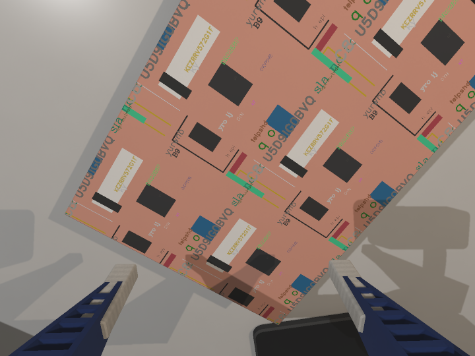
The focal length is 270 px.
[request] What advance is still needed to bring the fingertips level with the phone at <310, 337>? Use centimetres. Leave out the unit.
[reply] 9
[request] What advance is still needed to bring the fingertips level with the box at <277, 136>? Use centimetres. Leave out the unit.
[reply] 4
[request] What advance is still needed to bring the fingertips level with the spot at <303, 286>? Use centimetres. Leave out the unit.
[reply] 4
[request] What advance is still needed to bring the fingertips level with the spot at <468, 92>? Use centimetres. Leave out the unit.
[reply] 4
